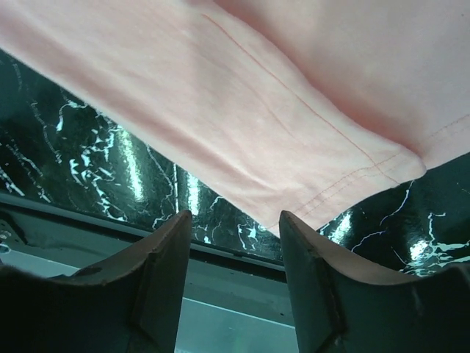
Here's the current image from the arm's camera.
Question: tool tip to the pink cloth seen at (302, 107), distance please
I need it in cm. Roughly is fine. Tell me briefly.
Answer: 8 cm from the fingertips.

